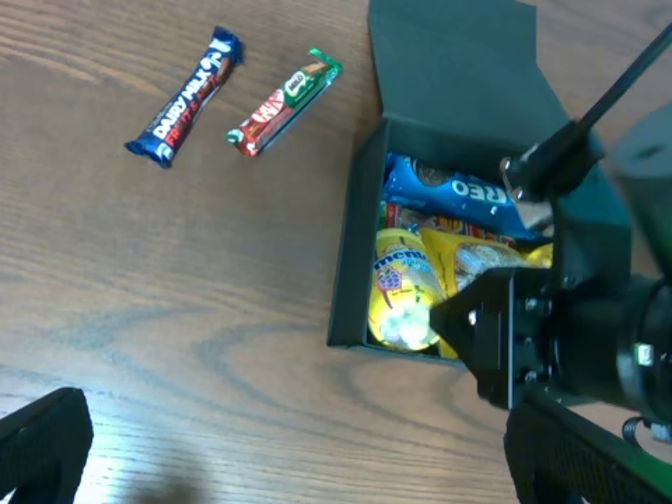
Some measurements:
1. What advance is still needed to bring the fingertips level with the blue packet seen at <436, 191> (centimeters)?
roughly 30.4 centimeters
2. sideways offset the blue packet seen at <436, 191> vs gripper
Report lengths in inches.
right by 4.8 inches
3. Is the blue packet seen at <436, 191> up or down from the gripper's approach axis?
down
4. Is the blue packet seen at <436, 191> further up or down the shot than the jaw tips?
up
